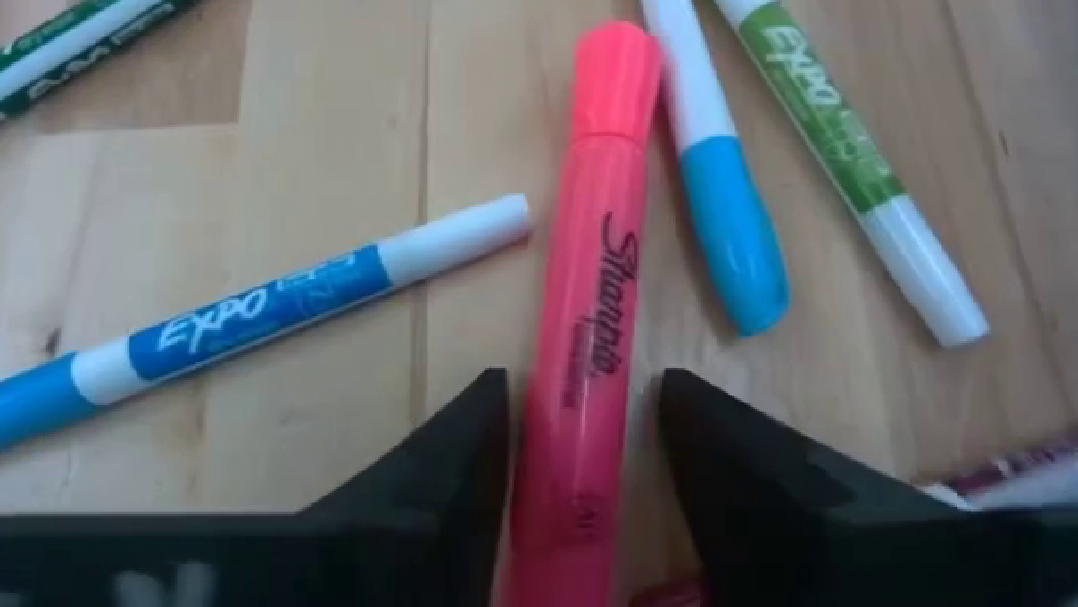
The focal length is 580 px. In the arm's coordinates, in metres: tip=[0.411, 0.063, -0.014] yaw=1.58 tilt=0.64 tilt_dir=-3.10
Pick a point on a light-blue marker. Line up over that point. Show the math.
Light-blue marker: pixel (58, 393)
Going straight down, the gripper lands at: (586, 388)
Gap right in the image ≈ -0.097 m
Gap up in the image ≈ -0.001 m
Image right, in the arm's axes = (cos(yaw), sin(yaw)) = (cos(1.58), sin(1.58)) = (-0.009, 1.000)
Image up, in the arm's axes = (-sin(yaw), cos(yaw)) = (-1.000, -0.009)
Move = gap right · image right + gap up · image up = -0.097 · (-0.009, 1.000) + (-0.001) · (-1.000, -0.009) = (0.002, -0.097) m
New position = tip + move = (0.411, 0.063) + (0.002, -0.097) = (0.413, -0.034) m
Distance to move = √(0.002² + (-0.097)²) = 0.097 m
Lined up already (within 0.02 m)? 0.097 ≥ 0.02, so no
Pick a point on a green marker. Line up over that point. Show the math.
Green marker: pixel (918, 265)
Going straight down, the gripper lands at: (586, 388)
Gap right in the image ≈ 0.062 m
Gap up in the image ≈ 0.022 m
Image right, in the arm's axes = (cos(yaw), sin(yaw)) = (cos(1.58), sin(1.58)) = (-0.009, 1.000)
Image up, in the arm's axes = (-sin(yaw), cos(yaw)) = (-1.000, -0.009)
Move = gap right · image right + gap up · image up = 0.062 · (-0.009, 1.000) + 0.022 · (-1.000, -0.009) = (-0.023, 0.062) m
New position = tip + move = (0.411, 0.063) + (-0.023, 0.062) = (0.388, 0.125) m
Distance to move = √((-0.023)² + 0.062²) = 0.066 m
Lined up already (within 0.02 m)? 0.066 ≥ 0.02, so no
